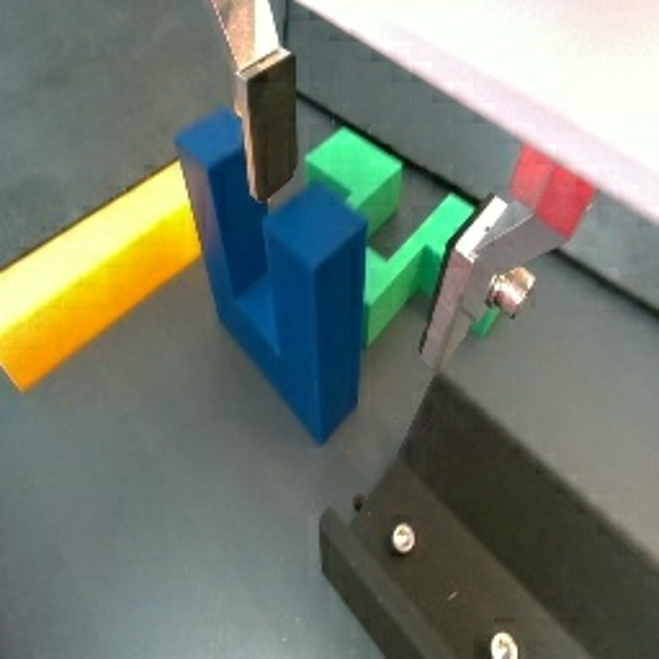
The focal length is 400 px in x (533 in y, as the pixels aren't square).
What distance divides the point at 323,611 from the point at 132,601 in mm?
88

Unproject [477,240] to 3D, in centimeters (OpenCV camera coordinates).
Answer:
(4.3, -1.9, 11.0)

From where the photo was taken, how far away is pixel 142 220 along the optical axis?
262mm

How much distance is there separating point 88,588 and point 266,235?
0.150 metres

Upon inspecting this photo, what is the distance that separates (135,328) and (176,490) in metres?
0.097

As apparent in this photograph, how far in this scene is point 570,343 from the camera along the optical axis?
0.824 feet

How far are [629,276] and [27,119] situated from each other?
43.1cm

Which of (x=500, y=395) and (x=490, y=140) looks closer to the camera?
(x=500, y=395)

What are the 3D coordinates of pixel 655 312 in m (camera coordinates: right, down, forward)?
(0.215, -0.010, 0.258)

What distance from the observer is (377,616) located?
149 mm

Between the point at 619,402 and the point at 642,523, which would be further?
the point at 619,402

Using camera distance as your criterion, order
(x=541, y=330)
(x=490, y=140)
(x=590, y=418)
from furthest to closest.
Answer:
(x=490, y=140), (x=541, y=330), (x=590, y=418)

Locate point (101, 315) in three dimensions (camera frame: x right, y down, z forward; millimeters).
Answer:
(-143, -8, 260)

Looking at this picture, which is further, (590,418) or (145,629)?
(590,418)

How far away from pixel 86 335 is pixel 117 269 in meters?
0.039

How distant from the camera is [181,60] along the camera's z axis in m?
0.355

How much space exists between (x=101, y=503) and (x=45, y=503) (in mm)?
30

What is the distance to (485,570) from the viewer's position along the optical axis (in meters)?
0.181

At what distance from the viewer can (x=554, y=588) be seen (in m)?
0.170

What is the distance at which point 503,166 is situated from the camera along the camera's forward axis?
0.301 meters

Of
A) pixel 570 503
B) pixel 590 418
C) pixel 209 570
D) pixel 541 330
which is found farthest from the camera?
pixel 541 330

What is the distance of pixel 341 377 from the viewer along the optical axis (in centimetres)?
20.0

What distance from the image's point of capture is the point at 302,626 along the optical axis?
0.178 meters
